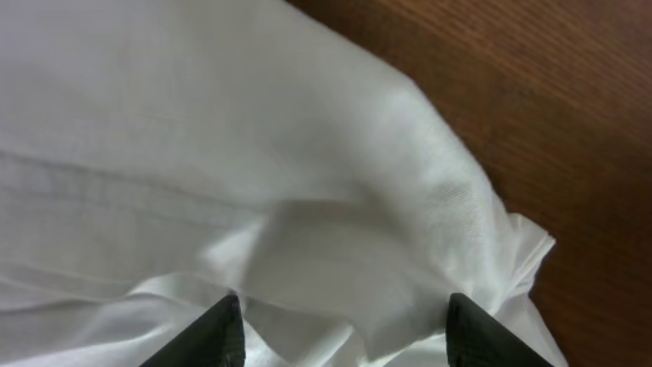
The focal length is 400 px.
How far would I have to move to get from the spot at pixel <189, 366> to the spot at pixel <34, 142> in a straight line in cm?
6.2 centimetres.

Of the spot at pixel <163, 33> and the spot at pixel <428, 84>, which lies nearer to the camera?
The spot at pixel <163, 33>.

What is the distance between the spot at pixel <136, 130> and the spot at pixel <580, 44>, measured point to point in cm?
14.8 centimetres.

